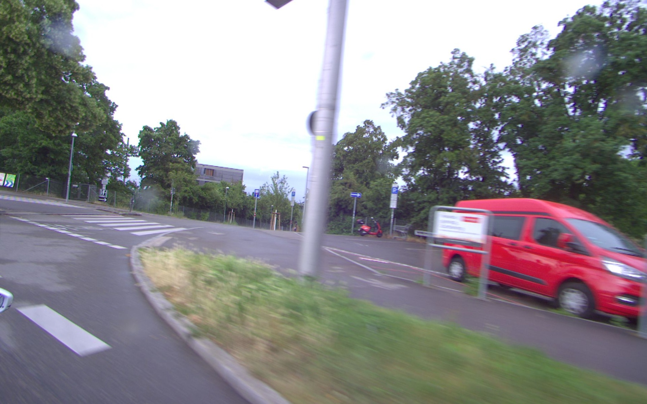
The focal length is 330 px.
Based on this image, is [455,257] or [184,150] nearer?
[455,257]

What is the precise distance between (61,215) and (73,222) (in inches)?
126

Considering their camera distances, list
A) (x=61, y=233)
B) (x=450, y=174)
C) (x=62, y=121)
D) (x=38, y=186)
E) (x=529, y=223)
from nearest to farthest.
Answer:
(x=529, y=223) < (x=61, y=233) < (x=62, y=121) < (x=450, y=174) < (x=38, y=186)

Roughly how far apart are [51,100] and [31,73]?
1.32 m

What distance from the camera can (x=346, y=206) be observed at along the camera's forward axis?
85.2 ft

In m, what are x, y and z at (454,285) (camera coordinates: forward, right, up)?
(8.30, 3.23, -1.79)

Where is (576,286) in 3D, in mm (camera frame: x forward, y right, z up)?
(6211, 4698, -1352)

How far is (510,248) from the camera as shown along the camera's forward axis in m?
7.77

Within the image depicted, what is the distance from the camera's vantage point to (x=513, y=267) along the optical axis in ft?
25.0

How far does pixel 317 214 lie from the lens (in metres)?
5.10

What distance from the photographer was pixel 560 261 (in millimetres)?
6590

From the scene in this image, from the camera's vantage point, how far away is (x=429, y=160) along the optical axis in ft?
72.3

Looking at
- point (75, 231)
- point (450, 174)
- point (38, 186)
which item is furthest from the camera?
point (38, 186)

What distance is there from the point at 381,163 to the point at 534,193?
25.4 meters

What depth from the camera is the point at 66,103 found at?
14.0m

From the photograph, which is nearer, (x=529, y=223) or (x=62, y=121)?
(x=529, y=223)

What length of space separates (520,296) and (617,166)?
36.5ft

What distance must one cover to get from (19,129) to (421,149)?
33.6m

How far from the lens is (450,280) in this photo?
358 inches

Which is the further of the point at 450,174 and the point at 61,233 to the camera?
the point at 450,174

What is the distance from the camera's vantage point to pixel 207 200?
47422mm

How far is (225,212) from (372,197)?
3944 centimetres

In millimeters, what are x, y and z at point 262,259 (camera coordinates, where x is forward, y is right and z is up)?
(8140, -1535, -1140)
